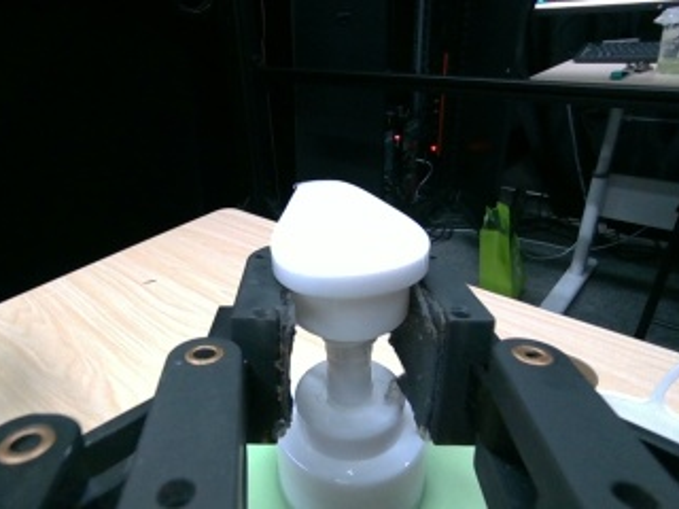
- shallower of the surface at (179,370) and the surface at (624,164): the surface at (179,370)
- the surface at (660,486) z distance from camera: 0.05 meters
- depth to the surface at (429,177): 2.14 meters
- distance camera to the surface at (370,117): 1.64 meters
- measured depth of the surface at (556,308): 1.51 meters
